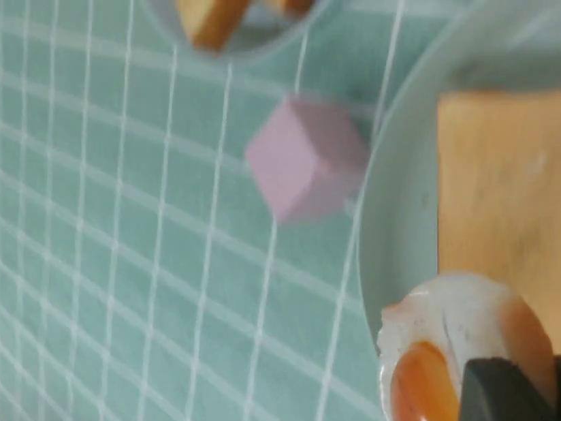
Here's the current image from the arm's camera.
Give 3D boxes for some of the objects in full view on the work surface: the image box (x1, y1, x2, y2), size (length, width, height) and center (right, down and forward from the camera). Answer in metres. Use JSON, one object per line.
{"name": "pink polyhedron block", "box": [246, 98, 368, 222], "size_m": [0.041, 0.032, 0.034], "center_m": [0.014, -0.020, 0.258]}

